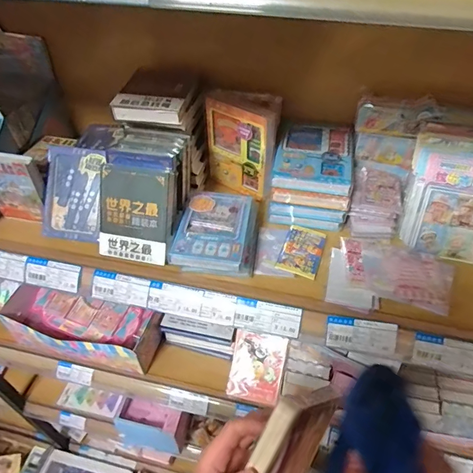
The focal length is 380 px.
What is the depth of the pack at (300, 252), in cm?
52.4
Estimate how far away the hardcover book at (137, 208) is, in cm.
48.6
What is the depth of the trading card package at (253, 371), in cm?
73.4
